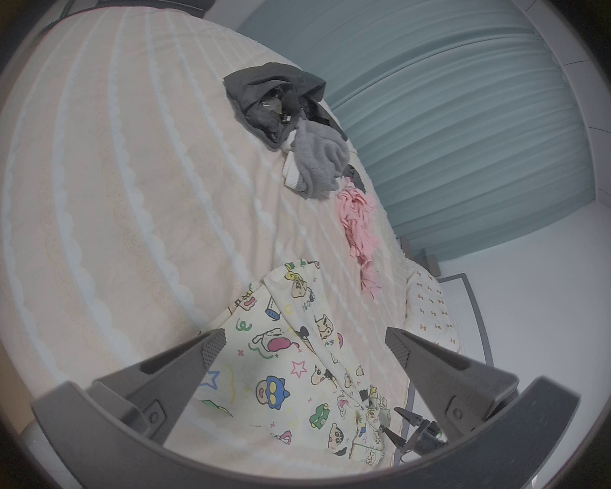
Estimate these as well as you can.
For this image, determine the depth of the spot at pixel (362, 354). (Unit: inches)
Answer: 14.3 inches
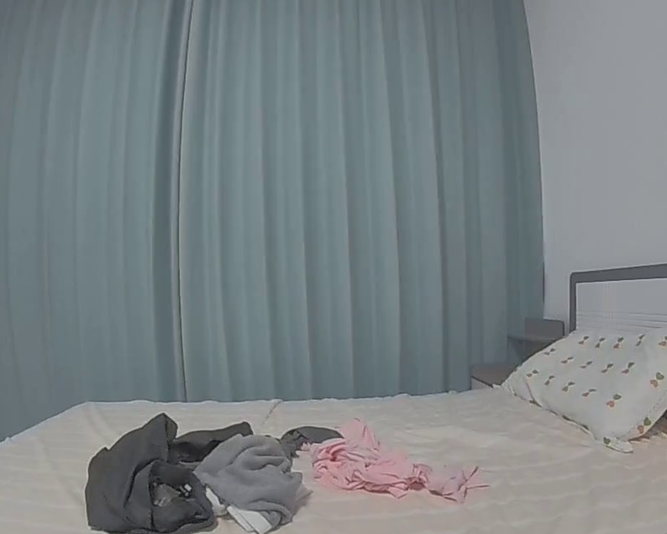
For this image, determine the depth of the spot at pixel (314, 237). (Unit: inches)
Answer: 75.4 inches
